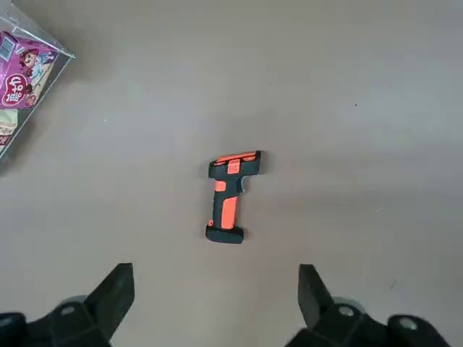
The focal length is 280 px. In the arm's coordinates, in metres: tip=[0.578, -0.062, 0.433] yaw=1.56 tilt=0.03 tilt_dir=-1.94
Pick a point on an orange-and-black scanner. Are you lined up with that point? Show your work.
Orange-and-black scanner: at (229, 195)
Where the gripper would land: (236, 180)
Offset right in the image ≈ -0.014 m
Offset up in the image ≈ -0.031 m
Image right, in the arm's axes = (cos(yaw), sin(yaw)) = (cos(1.56), sin(1.56)) = (0.011, 1.000)
Image up, in the arm's axes = (-sin(yaw), cos(yaw)) = (-1.000, 0.011)
Move = offset right × image right + offset up × image up = -0.014 × (0.011, 1.000) + (-0.031) × (-1.000, 0.011) = (0.031, -0.014) m
Goal = tip + move = (0.578, -0.062) + (0.031, -0.014) = (0.609, -0.076) m
Distance to move = √(0.031² + (-0.014)²) = 0.034 m
Lined up (within 0.02 m)? 0.034 ≥ 0.02, so no
